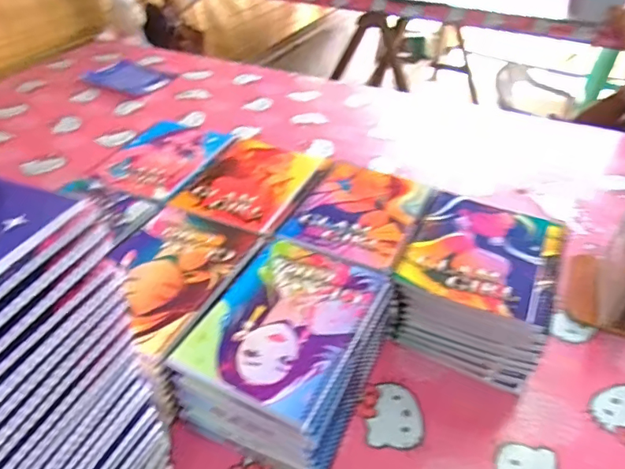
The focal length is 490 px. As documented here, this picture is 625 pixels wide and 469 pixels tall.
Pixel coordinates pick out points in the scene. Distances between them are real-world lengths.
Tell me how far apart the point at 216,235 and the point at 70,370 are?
333 mm

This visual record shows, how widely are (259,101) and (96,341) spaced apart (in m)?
0.96

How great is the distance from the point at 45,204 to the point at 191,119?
0.88 metres

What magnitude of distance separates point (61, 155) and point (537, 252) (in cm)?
91.5

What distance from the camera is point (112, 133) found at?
108.2 cm

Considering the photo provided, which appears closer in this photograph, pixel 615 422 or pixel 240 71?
pixel 615 422

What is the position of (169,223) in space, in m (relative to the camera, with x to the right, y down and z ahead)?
(-0.185, -0.014, 0.627)

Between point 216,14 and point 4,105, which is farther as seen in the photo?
point 216,14

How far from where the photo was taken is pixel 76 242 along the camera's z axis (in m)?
0.27

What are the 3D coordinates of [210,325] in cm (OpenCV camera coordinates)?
(-10.5, 9.3, 49.8)

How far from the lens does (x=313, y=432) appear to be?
42.6 cm

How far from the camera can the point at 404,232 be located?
60.9cm

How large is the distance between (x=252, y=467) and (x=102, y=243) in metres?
0.32

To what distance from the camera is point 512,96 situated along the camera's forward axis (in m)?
2.35

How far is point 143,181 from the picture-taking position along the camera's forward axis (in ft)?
2.28

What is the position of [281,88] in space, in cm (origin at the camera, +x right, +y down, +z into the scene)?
(-7.9, -37.3, 124.3)

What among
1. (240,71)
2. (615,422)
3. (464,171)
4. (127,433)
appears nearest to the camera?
(127,433)

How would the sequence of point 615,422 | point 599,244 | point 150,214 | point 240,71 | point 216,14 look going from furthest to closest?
point 216,14 > point 240,71 > point 599,244 > point 150,214 > point 615,422

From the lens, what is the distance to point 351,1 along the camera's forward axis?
208.6cm

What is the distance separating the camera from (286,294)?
53.0 cm

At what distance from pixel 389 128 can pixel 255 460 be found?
0.81 meters

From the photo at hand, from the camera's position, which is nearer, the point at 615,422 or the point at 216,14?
the point at 615,422

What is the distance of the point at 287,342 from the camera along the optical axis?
0.48 metres
